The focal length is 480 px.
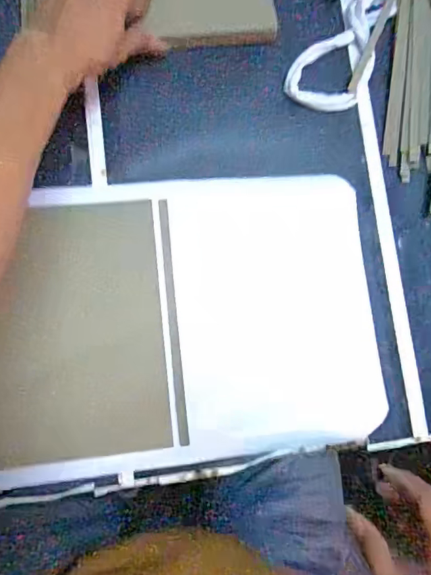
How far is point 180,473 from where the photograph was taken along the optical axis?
440 mm

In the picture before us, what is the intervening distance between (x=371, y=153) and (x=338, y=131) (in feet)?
0.138

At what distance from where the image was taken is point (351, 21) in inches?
20.36

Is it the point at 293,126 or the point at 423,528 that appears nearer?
the point at 423,528

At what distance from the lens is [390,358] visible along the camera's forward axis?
487mm

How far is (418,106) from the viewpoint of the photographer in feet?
1.671

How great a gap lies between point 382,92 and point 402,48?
5.4cm

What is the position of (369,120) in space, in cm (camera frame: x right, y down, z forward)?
(16.3, -17.7, 50.8)

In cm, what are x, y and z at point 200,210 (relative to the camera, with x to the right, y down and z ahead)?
(-1.5, -7.7, 47.8)

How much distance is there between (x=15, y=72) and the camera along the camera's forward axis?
32.2cm

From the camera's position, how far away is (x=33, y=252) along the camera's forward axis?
1.459ft

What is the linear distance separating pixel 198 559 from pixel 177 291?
0.800 ft

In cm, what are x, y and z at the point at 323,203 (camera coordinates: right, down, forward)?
(11.0, -8.6, 49.2)

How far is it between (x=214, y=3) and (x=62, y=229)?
0.944 feet

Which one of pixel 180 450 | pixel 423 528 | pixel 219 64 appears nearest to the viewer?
pixel 423 528

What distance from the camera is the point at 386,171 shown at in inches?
19.91

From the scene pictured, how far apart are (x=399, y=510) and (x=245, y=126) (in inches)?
15.14

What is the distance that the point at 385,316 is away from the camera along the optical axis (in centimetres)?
48.8

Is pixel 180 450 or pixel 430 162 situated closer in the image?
pixel 180 450

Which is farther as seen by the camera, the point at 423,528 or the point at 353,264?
the point at 353,264

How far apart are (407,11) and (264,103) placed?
0.190 metres

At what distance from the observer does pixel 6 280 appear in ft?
1.426

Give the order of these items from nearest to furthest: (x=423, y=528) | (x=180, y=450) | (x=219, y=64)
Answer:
1. (x=423, y=528)
2. (x=180, y=450)
3. (x=219, y=64)
